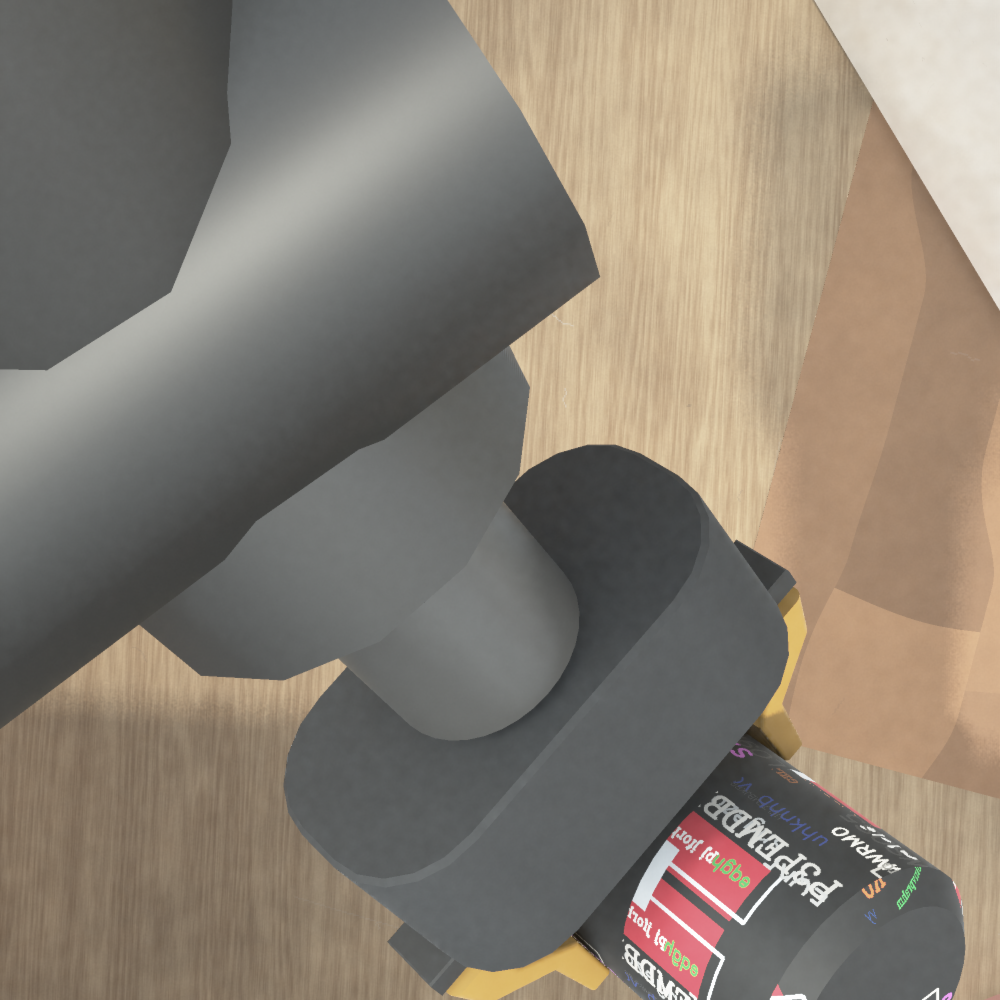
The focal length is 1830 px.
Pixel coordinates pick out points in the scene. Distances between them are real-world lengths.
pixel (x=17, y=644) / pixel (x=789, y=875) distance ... 19.3 centimeters.
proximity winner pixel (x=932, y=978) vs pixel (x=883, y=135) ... Pixel (x=932, y=978).
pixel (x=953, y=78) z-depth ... 58.6 centimeters.
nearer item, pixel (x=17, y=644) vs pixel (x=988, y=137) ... Pixel (x=17, y=644).
